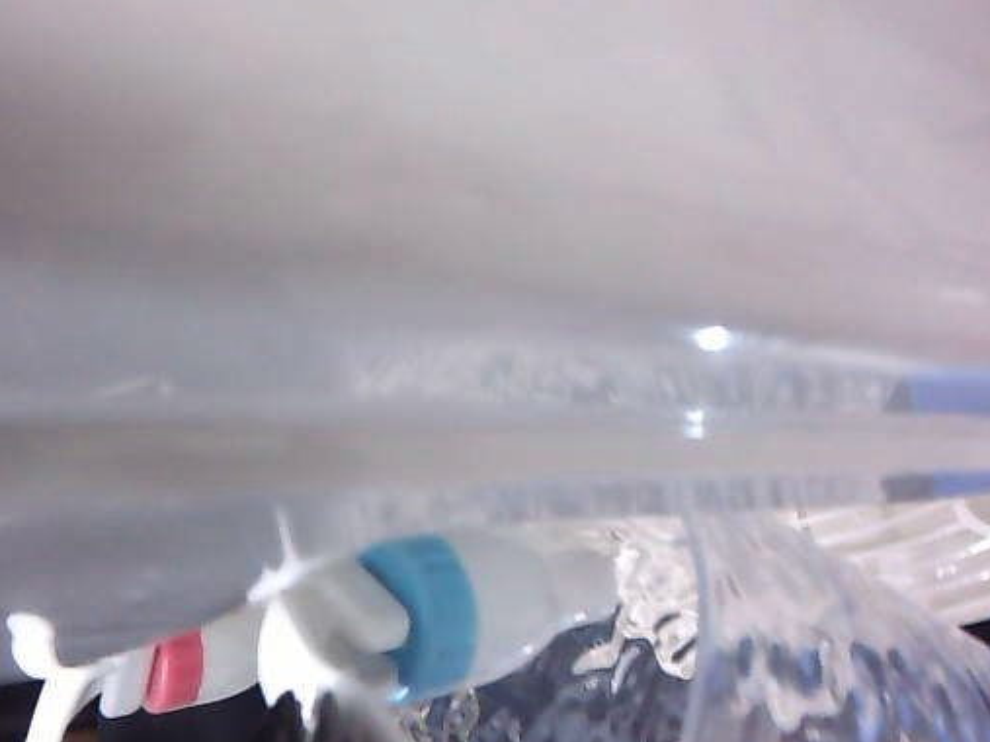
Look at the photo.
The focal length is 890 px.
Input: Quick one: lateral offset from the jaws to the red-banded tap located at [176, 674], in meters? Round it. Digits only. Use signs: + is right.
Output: -0.04
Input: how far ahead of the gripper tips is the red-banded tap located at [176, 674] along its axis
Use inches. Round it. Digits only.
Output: 3
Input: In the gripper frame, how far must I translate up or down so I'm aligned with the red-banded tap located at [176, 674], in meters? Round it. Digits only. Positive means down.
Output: 0.09
